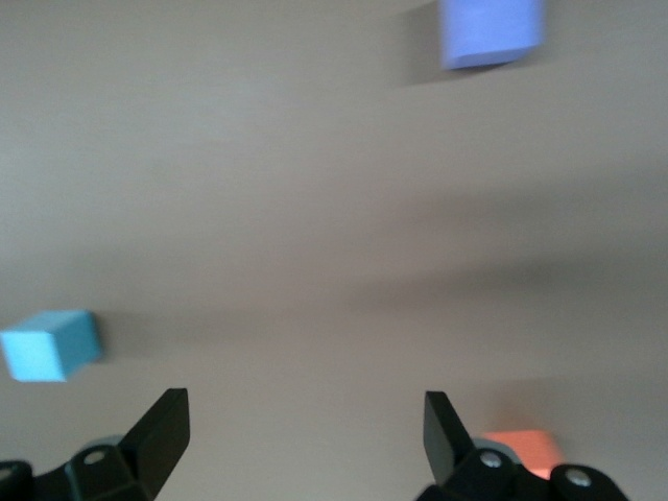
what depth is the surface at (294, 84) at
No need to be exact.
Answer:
39 cm, roughly.
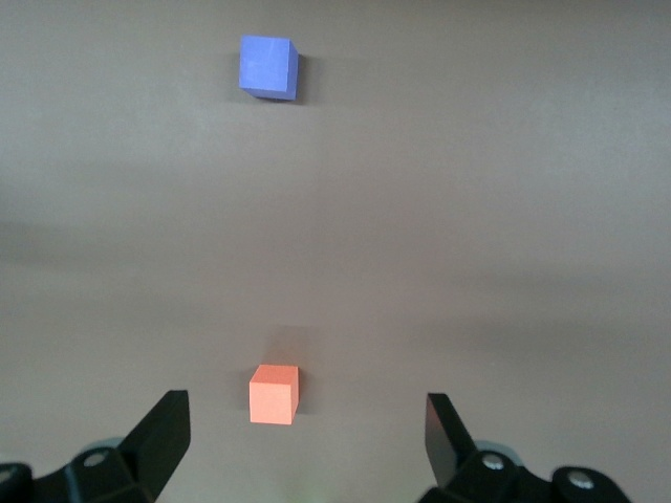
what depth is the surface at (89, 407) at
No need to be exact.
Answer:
67 cm, roughly.
